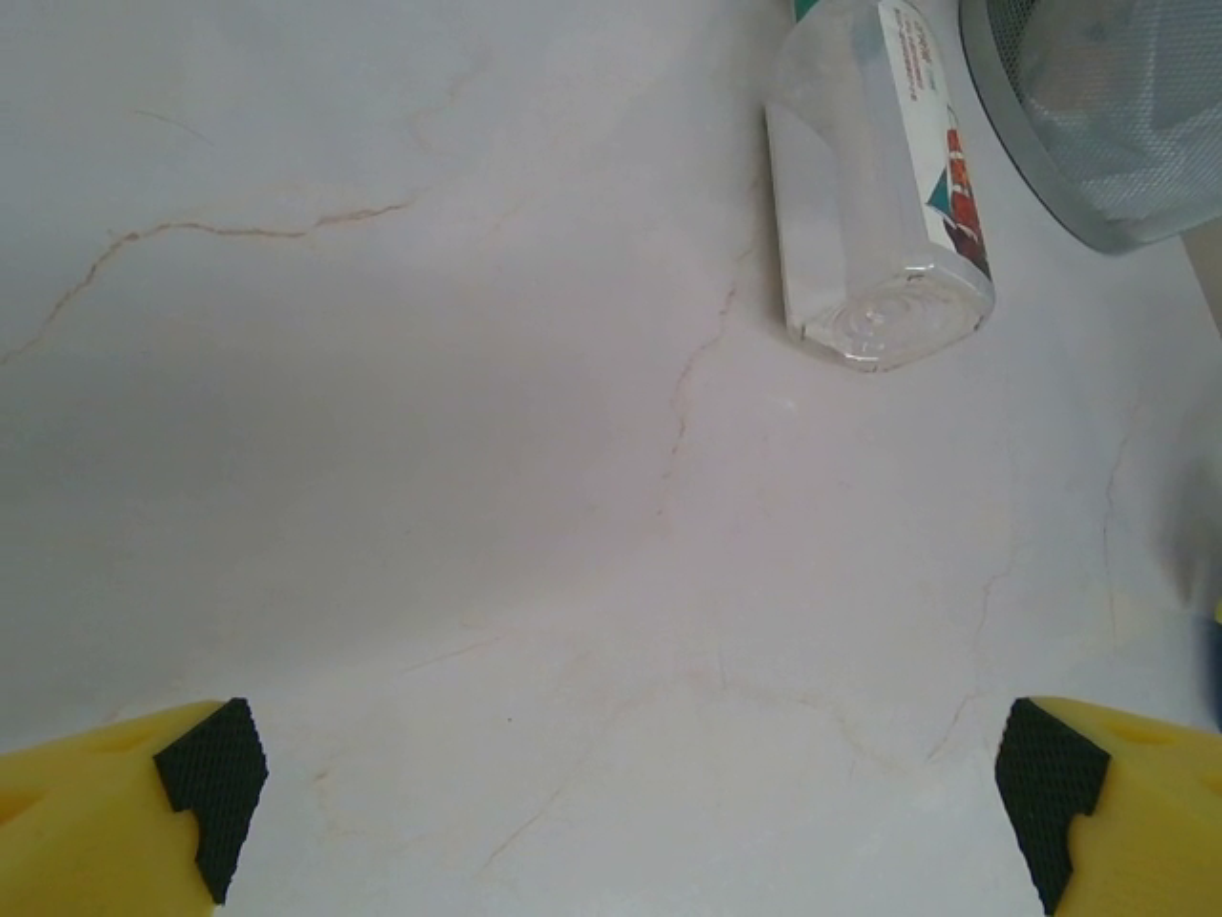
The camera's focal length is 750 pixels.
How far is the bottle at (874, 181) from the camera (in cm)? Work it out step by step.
True span ≈ 6.7 cm
Edge pixels: (774, 192), (966, 172)
Apparent span = √((966 - 774)² + (192 - 172)²) = 193 px
Distance = focal length × true span / apparent span = 750 × 6.7 / 193 = 26.0 cm
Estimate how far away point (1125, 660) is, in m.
0.36
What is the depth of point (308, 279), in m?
0.19
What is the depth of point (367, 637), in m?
0.17
